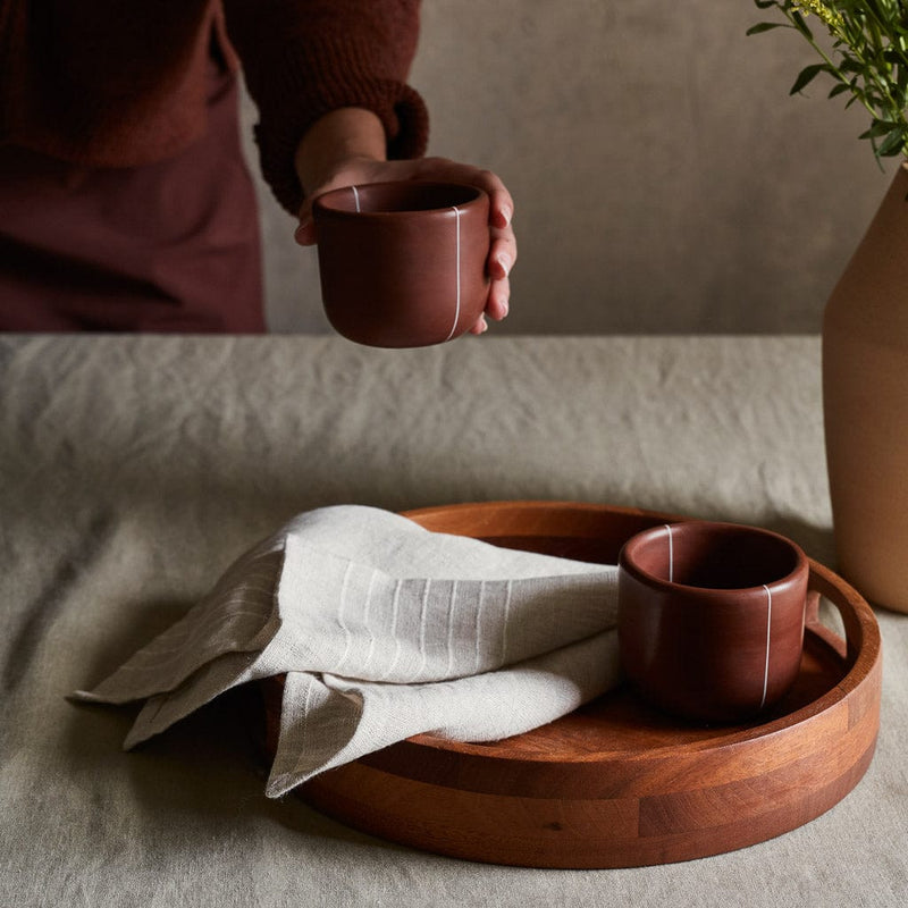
the terracotta mug at (712,619) breadth	8.9 cm.
range to the folded napkin at (383,641)	90.3 cm.
measured depth of the terracotta mug at (712,619)	84.7 cm.
